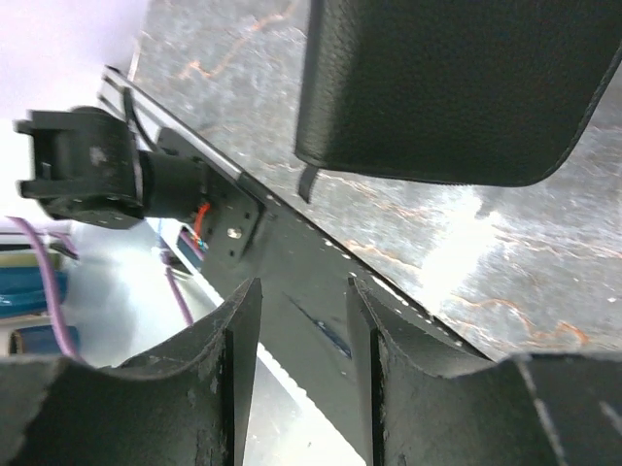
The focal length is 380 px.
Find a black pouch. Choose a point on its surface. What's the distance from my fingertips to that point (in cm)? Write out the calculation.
Where the fingertips would meet: pixel (304, 287), depth ≈ 14.9 cm
Black pouch: pixel (431, 91), depth ≈ 12.1 cm
Forward = object depth − fingertip depth = 12.1 − 14.9 = -2.8 cm
Right of the fingertips ≈ 4.1 cm
Down from the fingertips ≈ -6.6 cm
Distance = √(forward² + right² + down²) = √((-2.8)² + 4.1² + (-6.6)²) = 8.3 cm
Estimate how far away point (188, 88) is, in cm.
42.2
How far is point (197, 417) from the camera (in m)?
0.062
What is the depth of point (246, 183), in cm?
35.4
